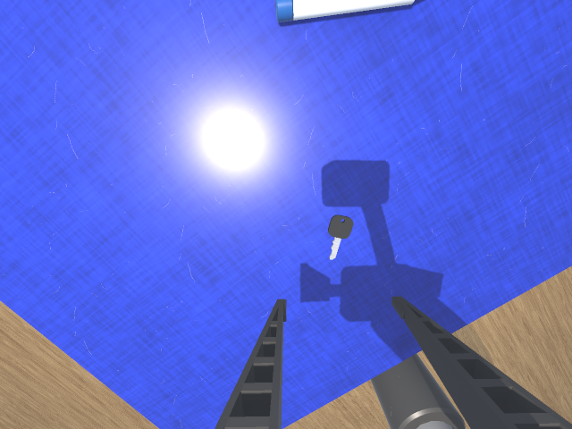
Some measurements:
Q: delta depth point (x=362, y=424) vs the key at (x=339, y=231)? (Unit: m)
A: Point (x=362, y=424) is 1.180 m farther back.
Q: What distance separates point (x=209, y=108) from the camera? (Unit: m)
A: About 0.198 m from the camera.
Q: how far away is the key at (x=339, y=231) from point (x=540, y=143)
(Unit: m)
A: Approximately 0.210 m.
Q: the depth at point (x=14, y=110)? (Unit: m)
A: I'd estimate 0.194 m.
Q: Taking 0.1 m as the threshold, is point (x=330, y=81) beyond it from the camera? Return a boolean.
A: True
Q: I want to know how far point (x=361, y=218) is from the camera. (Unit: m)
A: 0.227 m, roughly.
